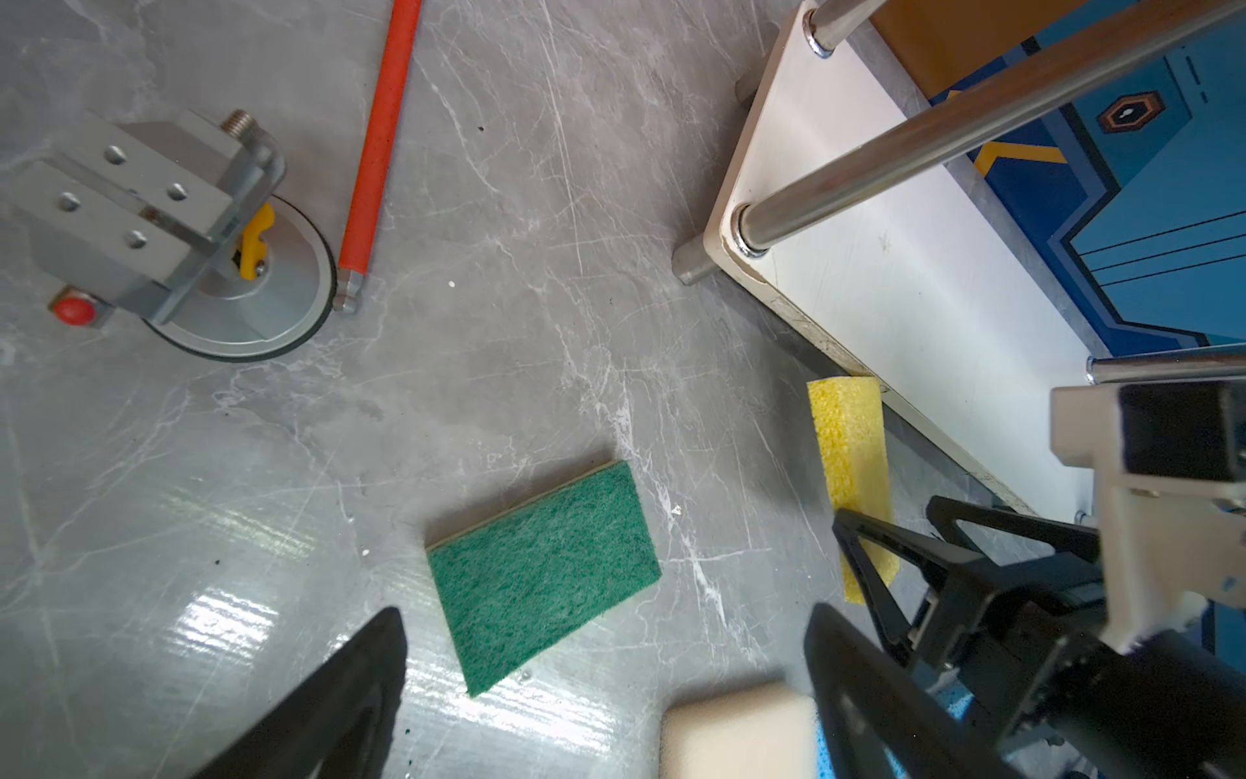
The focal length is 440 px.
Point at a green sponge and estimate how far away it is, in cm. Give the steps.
Pixel: (560, 558)
Edges: (448, 623), (647, 530)
Size in pixels = √((647 − 448)² + (623 − 530)²) = 220 px
Physical size ≈ 11.0 cm
Depth = focal length × physical size ÷ size in pixels = 440 × 11.0 ÷ 220 = 22.0 cm
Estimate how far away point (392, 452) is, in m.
0.21
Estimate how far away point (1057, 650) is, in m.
0.16
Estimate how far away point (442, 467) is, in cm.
22.5
